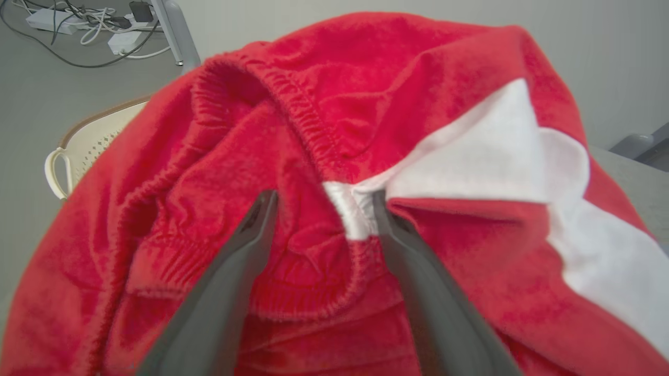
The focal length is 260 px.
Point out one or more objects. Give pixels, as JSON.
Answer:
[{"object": "cream perforated basket", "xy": [86, 149]}, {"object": "power strip", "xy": [52, 21]}, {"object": "metal leg", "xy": [175, 31]}, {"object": "garment", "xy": [428, 99]}]

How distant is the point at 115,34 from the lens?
1.045m
